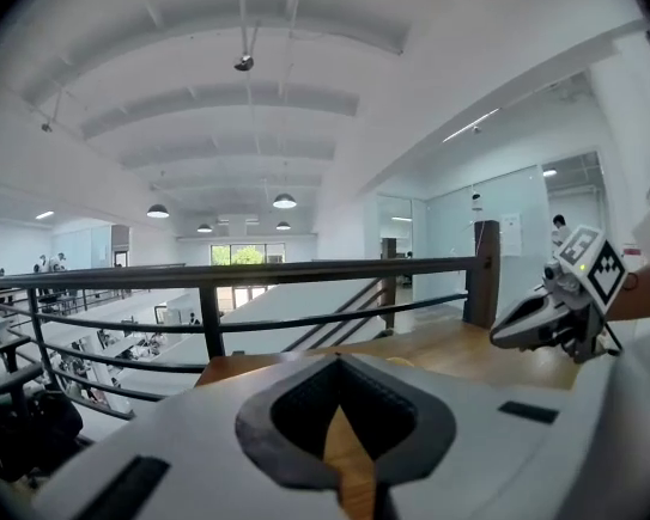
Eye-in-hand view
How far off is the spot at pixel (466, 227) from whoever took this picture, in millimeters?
2825
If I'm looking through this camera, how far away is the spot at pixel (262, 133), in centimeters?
343.2
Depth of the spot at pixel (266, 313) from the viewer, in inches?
83.5
